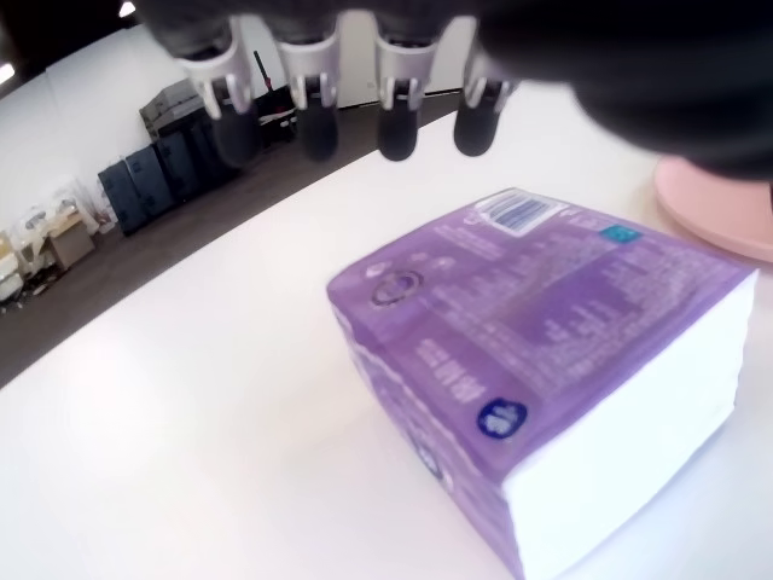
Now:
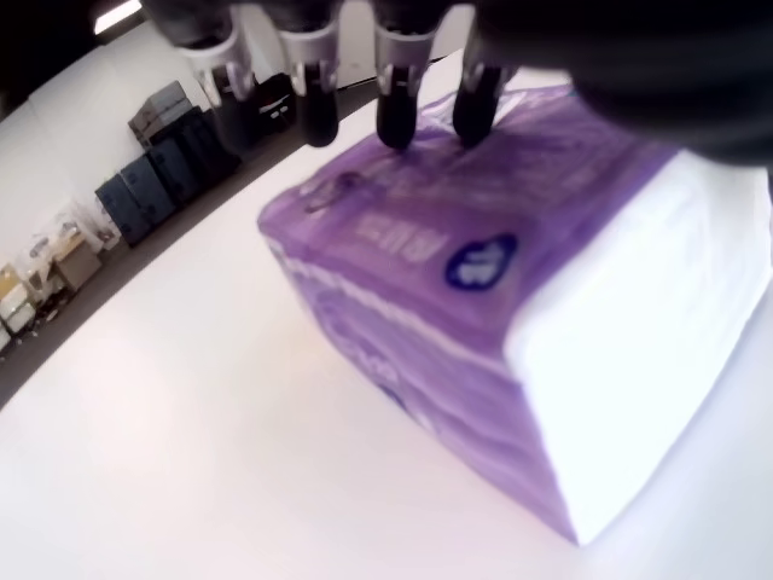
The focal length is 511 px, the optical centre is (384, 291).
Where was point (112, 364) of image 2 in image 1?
[113, 377]
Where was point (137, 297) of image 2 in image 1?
[138, 313]
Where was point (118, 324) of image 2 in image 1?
[119, 337]
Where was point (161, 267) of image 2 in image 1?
[163, 286]
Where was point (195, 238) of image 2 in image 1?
[197, 263]
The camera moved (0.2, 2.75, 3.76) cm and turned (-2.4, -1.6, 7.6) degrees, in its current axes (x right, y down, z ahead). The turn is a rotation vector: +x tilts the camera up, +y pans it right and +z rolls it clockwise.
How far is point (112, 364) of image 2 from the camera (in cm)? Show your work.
Match in image 1: (113, 377)
Lens distortion: too large to triangulate
Depth by eye ≈ 31.6 cm
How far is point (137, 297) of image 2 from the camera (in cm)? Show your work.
Match in image 1: (138, 313)
Lens distortion: too large to triangulate
Depth by eye ≈ 42.4 cm
